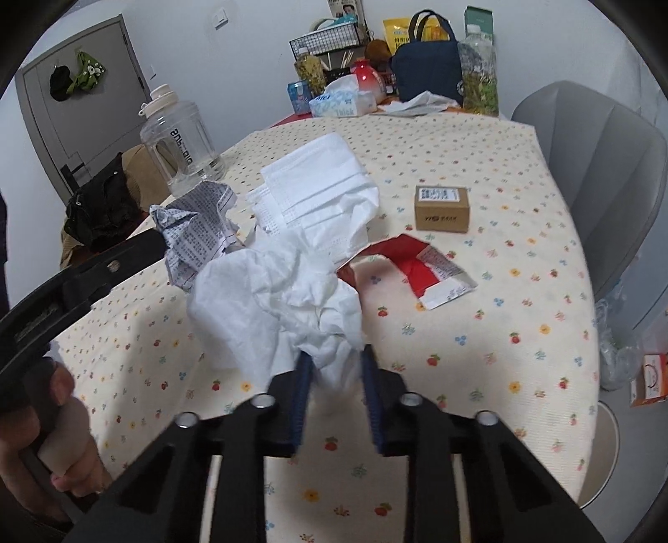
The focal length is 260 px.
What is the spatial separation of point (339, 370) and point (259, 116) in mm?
1334

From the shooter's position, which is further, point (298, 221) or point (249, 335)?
point (298, 221)

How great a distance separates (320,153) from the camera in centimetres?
18.0

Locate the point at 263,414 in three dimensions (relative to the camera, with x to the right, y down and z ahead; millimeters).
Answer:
(-22, 39, 70)

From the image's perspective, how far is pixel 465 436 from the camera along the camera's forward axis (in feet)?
0.200

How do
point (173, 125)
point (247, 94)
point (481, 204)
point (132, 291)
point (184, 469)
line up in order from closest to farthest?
1. point (184, 469)
2. point (481, 204)
3. point (132, 291)
4. point (173, 125)
5. point (247, 94)

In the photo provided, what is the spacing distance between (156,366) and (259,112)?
4.174 ft

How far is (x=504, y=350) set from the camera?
5.02 inches

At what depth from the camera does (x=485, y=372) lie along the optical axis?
0.123 metres

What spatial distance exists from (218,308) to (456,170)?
0.294 m

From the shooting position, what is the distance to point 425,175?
266 mm

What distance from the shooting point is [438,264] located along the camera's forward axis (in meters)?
0.162

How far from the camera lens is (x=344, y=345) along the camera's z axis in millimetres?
109

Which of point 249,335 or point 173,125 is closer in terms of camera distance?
point 249,335

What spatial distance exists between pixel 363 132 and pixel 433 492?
1.614 ft

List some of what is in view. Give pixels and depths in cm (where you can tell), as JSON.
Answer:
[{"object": "small cardboard box", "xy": [443, 209], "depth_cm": 18.4}, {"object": "white face mask", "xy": [322, 188], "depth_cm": 18.2}, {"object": "torn red wrapper", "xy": [413, 267], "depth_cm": 17.6}, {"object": "grey chair", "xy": [606, 167]}, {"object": "crumpled white tissue", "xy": [272, 301], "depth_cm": 11.3}]

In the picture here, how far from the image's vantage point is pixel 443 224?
194mm

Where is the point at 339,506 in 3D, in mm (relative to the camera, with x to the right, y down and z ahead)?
(3, 113, 96)
